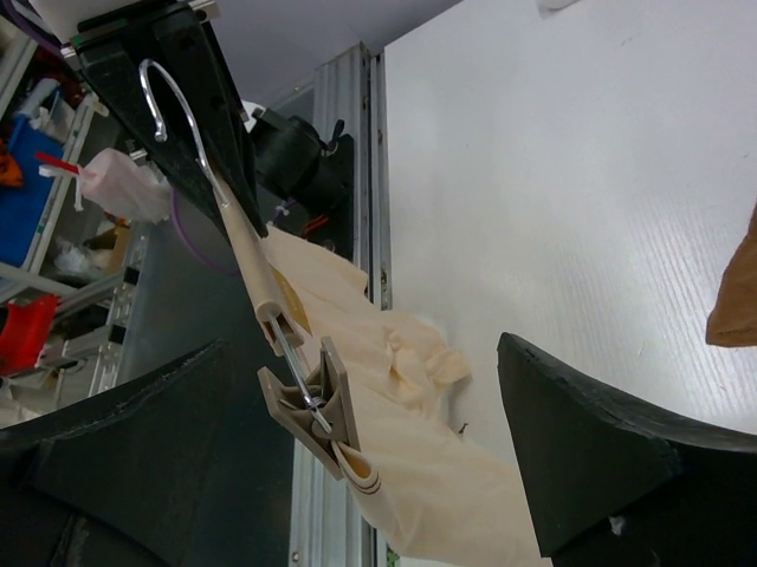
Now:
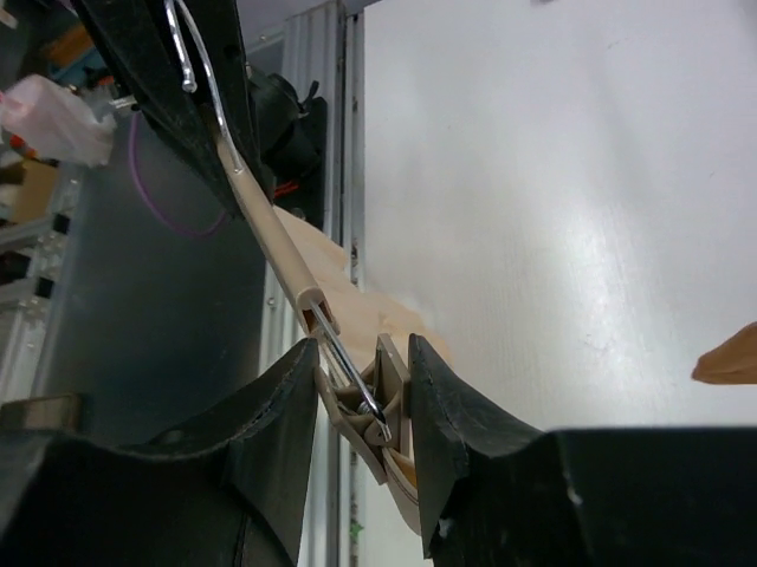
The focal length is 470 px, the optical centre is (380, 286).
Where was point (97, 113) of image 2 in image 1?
[158, 175]
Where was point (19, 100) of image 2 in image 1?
[94, 171]
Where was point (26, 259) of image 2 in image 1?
[106, 310]
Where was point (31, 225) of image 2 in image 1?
[108, 279]
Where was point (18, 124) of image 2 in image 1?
[93, 192]
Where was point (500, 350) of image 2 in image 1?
hidden
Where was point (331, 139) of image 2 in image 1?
[358, 172]
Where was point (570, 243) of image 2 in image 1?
[595, 246]
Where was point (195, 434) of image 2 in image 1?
on the gripper
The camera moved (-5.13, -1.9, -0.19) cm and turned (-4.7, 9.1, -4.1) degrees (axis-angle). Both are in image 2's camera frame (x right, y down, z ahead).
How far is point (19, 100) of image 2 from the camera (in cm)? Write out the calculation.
Same point in image 1: (94, 171)
Lens distortion: small
With the camera's turn undone = (94, 171) rotated by (4.7, -9.1, 4.1) degrees = (-18, 86)
Parallax in x = -18 - 19 = -37 px
Pixels from centre = -18 - 380 = -398 px
Depth = (focal length · move right - pixels from centre · move ahead) / parallax = (470 · (-5.13) - (-398) · (-0.19)) / (-37) = (-2411.1 - 75.62) / (-37) = -2486.72 / (-37) = 67.2 cm
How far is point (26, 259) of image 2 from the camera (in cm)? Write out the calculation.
Same point in image 1: (106, 310)
Lens distortion: small
With the camera's turn undone = (106, 310) rotated by (4.7, -9.1, 4.1) degrees = (-5, 247)
Parallax in x = -5 - 26 = -31 px
Pixels from centre = -5 - 380 = -385 px
Depth = (focal length · move right - pixels from centre · move ahead) / parallax = (470 · (-5.13) - (-385) · (-0.19)) / (-31) = (-2411.1 - 73.15) / (-31) = -2484.25 / (-31) = 80.1 cm
